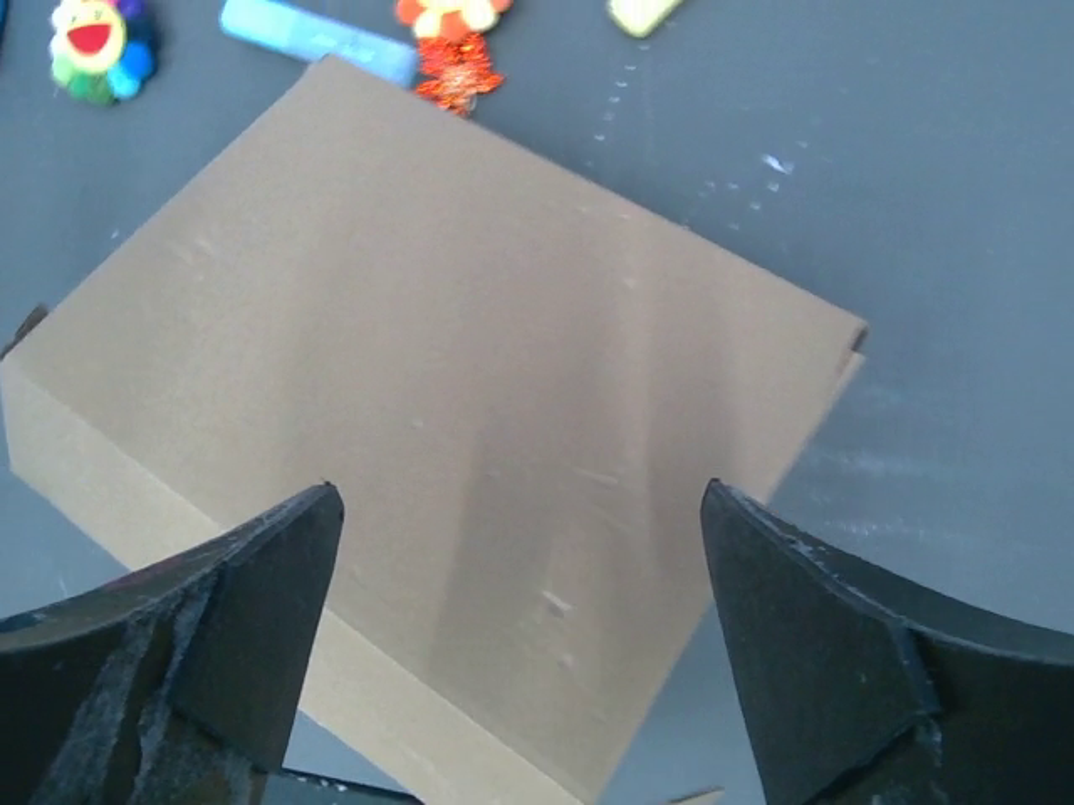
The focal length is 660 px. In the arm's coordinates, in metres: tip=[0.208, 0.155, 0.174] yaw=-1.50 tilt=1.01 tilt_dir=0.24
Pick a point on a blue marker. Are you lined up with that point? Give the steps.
Blue marker: at (277, 25)
Where the gripper would land if it went straight down: (576, 493)
Offset right in the picture ≈ -0.176 m
Offset up in the picture ≈ 0.246 m
Picture right, in the arm's axes = (cos(yaw), sin(yaw)) = (cos(-1.50), sin(-1.50)) = (0.071, -0.997)
Picture up, in the arm's axes = (-sin(yaw), cos(yaw)) = (0.997, 0.071)
Move = offset right × picture right + offset up × picture up = -0.176 × (0.071, -0.997) + 0.246 × (0.997, 0.071) = (0.233, 0.193) m
Goal = tip + move = (0.208, 0.155) + (0.233, 0.193) = (0.441, 0.348) m
Distance to move = √(0.233² + 0.193²) = 0.303 m
Lined up (within 0.02 m)? 0.303 ≥ 0.02, so no
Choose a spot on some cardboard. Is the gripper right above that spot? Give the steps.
Cardboard: at (381, 302)
Where the gripper would land if it went straight down: (576, 493)
Offset right in the picture ≈ -0.073 m
Offset up in the picture ≈ 0.068 m
Picture right, in the arm's axes = (cos(yaw), sin(yaw)) = (cos(-1.50), sin(-1.50)) = (0.071, -0.997)
Picture up, in the arm's axes = (-sin(yaw), cos(yaw)) = (0.997, 0.071)
Move = offset right × picture right + offset up × picture up = -0.073 × (0.071, -0.997) + 0.068 × (0.997, 0.071) = (0.063, 0.078) m
Goal = tip + move = (0.208, 0.155) + (0.063, 0.078) = (0.271, 0.233) m
Distance to move = √(0.063² + 0.078²) = 0.100 m
Lined up (within 0.02 m)? 0.100 ≥ 0.02, so no
